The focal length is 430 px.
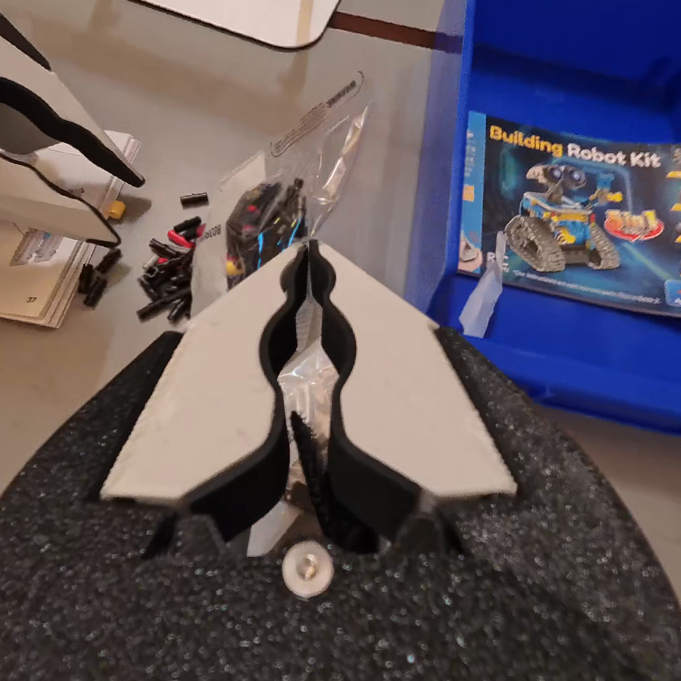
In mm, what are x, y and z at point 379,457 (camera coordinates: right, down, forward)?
(6, 18, 72)

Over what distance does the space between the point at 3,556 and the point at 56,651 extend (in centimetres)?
1.8

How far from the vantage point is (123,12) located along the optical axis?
280mm

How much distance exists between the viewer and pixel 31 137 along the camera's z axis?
0.207 meters

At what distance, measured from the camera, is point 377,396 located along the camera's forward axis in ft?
0.268

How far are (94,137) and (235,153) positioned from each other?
86mm

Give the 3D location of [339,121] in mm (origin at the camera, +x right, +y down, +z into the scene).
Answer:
(0, -88, 163)

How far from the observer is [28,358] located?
20.6 centimetres

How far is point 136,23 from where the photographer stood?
279 millimetres

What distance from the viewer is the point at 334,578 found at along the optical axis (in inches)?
2.15

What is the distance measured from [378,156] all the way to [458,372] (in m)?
0.232

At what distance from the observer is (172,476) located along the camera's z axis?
67mm

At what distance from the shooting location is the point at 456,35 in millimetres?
198

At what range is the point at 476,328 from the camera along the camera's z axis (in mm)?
231

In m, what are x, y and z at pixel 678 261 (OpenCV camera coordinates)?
(0.203, -0.051, 0.272)
